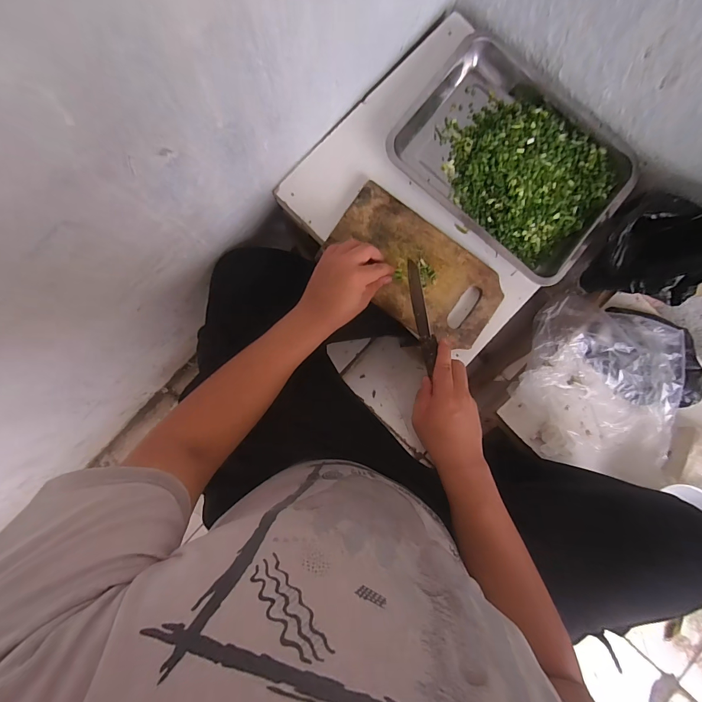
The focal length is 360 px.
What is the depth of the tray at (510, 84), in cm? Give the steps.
Edge pixels: (425, 88), (599, 225)
True size ~ 34.7 cm
Apparent size = sqrt((599 - 425)**2 + (225 - 88)**2) = 221 px
Depth = focal length * true size / apparent size = 360 * 34.7 / 221 = 56.5 cm
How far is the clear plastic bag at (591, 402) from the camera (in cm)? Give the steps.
Edge pixels: (497, 412), (663, 471)
True size ~ 32.1 cm
Apparent size = sqrt((663 - 497)**2 + (471 - 412)**2) = 176 px
Depth = focal length * true size / apparent size = 360 * 32.1 / 176 = 65.7 cm
